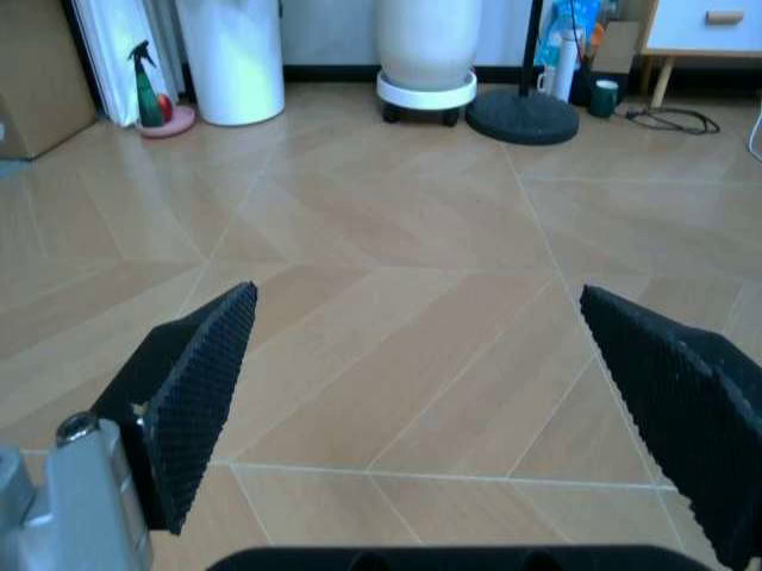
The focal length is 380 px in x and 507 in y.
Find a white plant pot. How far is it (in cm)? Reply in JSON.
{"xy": [426, 36], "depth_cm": 132.1}
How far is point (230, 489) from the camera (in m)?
0.548
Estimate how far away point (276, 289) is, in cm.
84.4
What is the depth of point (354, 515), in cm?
52.6
